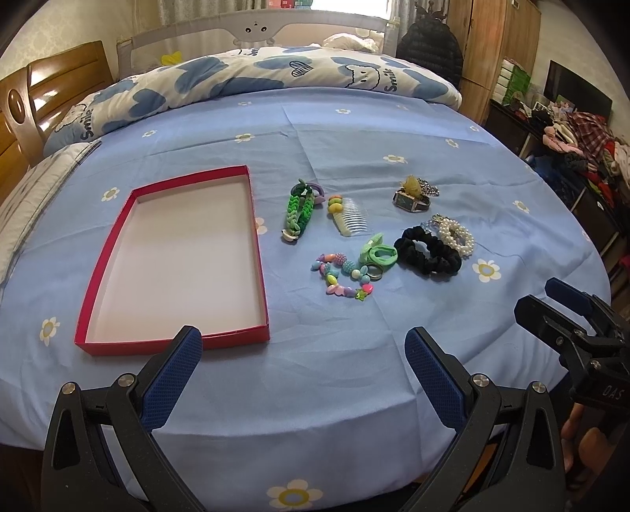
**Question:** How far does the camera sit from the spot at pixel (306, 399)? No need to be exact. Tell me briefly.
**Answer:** The spot at pixel (306, 399) sits about 173 mm away.

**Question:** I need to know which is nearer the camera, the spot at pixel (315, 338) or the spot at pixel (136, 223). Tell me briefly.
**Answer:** The spot at pixel (315, 338) is closer.

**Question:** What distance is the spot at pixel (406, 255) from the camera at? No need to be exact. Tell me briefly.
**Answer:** That's 269 mm.

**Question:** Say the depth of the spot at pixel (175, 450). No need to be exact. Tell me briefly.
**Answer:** Its depth is about 132 mm.

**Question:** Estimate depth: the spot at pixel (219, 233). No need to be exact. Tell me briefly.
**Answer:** 302 mm from the camera.

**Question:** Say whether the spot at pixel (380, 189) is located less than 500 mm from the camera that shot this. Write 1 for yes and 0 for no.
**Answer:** 1

